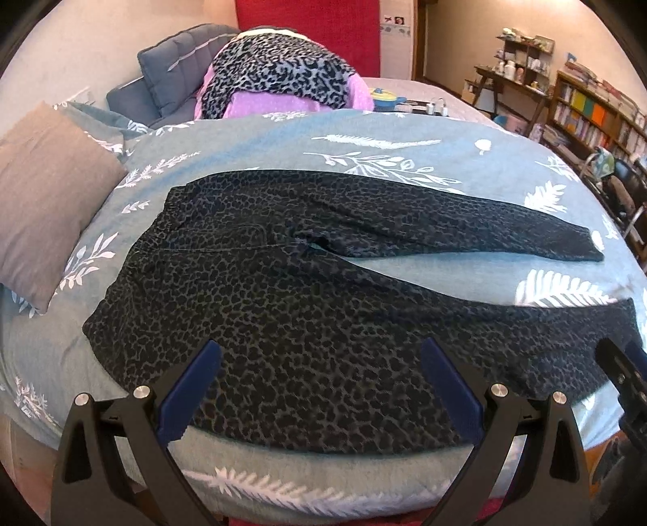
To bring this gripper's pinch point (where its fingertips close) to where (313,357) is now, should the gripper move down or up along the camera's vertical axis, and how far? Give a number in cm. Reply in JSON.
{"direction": "down", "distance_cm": 5.1}

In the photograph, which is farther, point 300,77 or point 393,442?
point 300,77

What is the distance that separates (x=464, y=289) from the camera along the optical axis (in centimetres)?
27.8

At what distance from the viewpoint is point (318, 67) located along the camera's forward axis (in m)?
0.77

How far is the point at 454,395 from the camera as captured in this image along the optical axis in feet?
0.24

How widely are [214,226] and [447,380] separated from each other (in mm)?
345

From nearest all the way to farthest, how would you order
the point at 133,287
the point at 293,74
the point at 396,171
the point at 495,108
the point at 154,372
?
1. the point at 154,372
2. the point at 133,287
3. the point at 396,171
4. the point at 293,74
5. the point at 495,108

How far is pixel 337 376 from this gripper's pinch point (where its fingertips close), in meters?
0.11

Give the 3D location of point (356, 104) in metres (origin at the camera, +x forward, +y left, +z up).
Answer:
(0.868, -0.147, 0.673)

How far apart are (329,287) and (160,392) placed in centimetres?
22.3

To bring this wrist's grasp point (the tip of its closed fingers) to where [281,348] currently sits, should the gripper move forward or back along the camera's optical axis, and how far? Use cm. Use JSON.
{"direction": "forward", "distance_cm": 10.2}

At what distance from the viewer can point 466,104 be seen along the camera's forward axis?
151.0 centimetres

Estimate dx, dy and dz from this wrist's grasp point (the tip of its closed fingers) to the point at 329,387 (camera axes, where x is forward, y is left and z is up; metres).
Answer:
(0.076, -0.008, -0.073)

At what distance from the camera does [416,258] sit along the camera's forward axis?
311 millimetres

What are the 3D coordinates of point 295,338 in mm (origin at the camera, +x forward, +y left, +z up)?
(242, 25, -71)

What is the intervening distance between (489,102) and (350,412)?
3.94 meters

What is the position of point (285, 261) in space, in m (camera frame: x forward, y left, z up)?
(0.285, 0.041, 0.006)

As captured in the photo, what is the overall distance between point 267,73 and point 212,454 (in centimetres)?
114.9

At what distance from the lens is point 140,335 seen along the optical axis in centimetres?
21.9

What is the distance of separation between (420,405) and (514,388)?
0.359ft

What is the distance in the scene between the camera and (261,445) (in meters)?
0.17

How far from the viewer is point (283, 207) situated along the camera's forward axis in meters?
0.36

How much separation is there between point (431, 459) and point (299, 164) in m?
0.51

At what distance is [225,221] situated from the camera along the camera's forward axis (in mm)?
346

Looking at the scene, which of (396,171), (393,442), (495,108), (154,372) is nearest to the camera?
(393,442)

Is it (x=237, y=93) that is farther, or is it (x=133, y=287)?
(x=237, y=93)

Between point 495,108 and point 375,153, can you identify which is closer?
point 375,153
